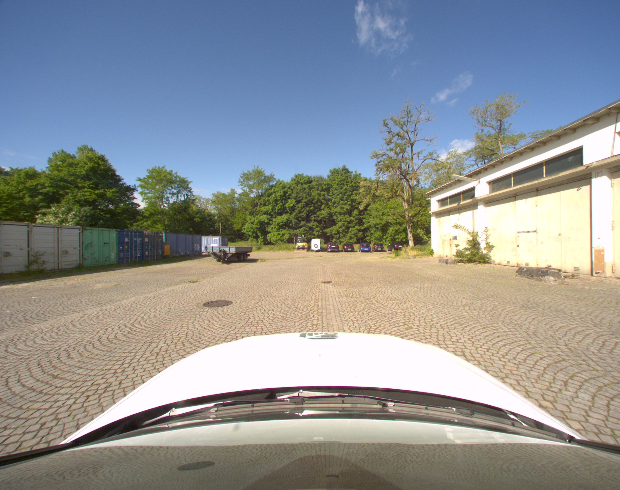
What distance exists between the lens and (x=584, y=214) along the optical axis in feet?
27.9

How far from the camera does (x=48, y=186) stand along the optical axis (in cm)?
2985

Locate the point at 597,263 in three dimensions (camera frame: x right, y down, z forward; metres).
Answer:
(10.11, 0.64, 8.00)

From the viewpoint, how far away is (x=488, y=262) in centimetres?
1344

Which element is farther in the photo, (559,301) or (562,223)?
(562,223)

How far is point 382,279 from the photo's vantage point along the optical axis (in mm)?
9837

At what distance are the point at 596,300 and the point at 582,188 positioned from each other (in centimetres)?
602

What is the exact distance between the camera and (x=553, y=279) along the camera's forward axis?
741 centimetres

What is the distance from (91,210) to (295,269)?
31.5m

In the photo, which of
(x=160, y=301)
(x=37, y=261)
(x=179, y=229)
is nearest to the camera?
(x=160, y=301)

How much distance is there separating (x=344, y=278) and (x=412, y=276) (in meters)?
2.98

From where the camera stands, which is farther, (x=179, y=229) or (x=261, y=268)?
(x=179, y=229)

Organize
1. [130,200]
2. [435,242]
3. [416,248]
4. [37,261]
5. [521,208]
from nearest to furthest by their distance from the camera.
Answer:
[521,208] < [37,261] < [435,242] < [416,248] < [130,200]

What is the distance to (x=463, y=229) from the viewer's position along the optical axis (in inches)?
552

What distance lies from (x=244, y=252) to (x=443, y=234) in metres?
16.9

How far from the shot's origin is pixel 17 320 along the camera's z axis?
209 inches

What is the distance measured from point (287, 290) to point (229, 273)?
6.63 meters

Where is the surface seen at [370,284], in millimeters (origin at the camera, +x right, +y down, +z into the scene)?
(2324, 1475, 8902)

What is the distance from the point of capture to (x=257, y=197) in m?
58.4

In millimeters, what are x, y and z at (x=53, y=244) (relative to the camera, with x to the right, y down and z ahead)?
(-13881, -21, 13011)

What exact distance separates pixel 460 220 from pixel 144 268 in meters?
21.8

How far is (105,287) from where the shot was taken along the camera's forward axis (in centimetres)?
957

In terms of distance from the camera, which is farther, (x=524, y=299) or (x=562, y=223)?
(x=562, y=223)
